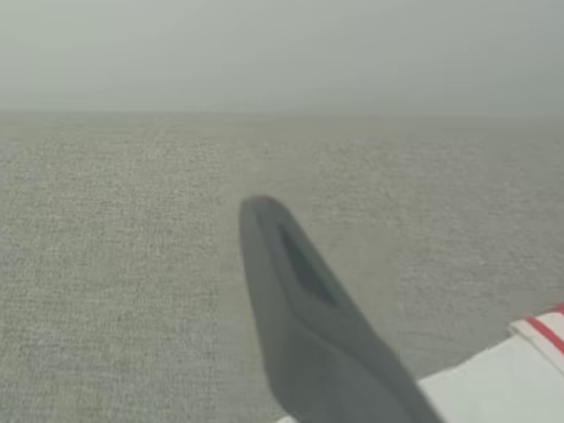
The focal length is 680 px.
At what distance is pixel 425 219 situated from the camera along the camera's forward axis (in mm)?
319

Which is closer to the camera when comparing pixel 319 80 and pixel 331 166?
pixel 331 166

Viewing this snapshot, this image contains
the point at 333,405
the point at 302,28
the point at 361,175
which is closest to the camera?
the point at 333,405

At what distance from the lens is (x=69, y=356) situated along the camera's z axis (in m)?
0.229

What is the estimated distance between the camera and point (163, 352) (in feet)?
0.776

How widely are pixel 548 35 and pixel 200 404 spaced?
0.504m

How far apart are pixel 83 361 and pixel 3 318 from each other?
3.8 centimetres

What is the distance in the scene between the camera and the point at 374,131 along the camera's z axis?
398 mm

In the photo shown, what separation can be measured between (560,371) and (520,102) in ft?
1.447

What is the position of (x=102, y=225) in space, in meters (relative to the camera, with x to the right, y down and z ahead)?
(-0.079, 0.006, 0.293)

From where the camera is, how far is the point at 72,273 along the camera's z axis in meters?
0.264

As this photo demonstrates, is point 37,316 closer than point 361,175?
Yes

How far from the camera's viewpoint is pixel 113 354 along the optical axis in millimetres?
233

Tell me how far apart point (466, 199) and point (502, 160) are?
0.171ft

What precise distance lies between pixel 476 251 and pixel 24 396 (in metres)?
0.191

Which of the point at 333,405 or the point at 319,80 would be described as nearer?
the point at 333,405

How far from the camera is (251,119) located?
402 millimetres

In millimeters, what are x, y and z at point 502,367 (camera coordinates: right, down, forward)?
(71, 51, 245)

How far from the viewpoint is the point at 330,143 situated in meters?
0.380

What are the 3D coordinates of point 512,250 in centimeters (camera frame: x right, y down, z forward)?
(9.3, 1.5, 30.4)

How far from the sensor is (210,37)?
0.576 metres

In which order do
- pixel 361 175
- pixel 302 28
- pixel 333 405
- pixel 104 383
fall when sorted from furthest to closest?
pixel 302 28 → pixel 361 175 → pixel 104 383 → pixel 333 405

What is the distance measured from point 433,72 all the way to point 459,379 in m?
0.420
